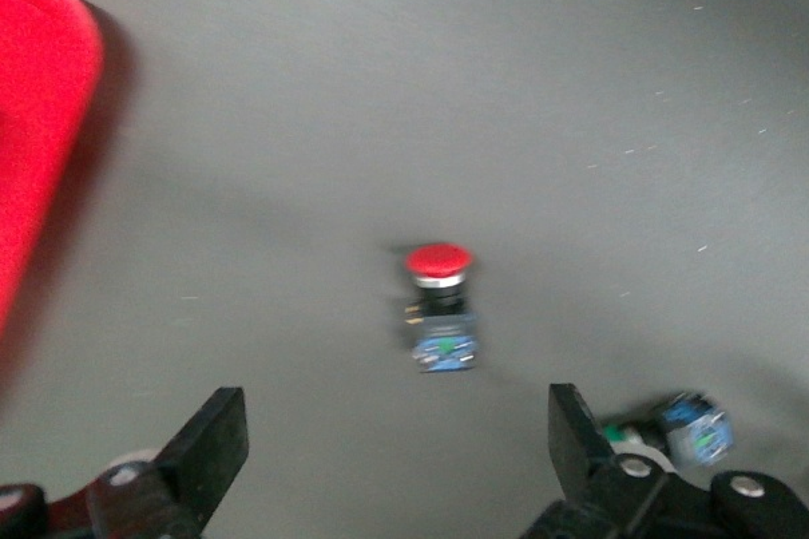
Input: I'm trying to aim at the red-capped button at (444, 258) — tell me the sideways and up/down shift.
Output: Move 18 mm right and 26 mm up to align with the red-capped button at (444, 258).
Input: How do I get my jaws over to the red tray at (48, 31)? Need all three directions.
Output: It needs 223 mm left, 165 mm up and 163 mm forward.
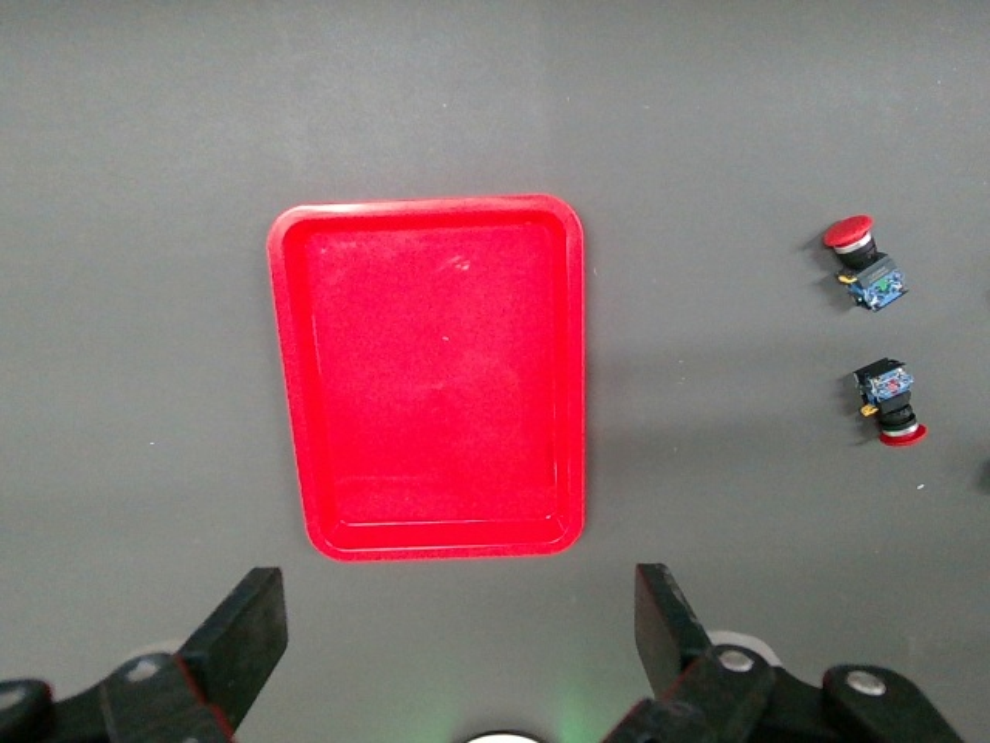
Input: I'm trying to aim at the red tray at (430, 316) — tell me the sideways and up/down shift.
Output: Move 52 mm left and 84 mm up to align with the red tray at (430, 316).
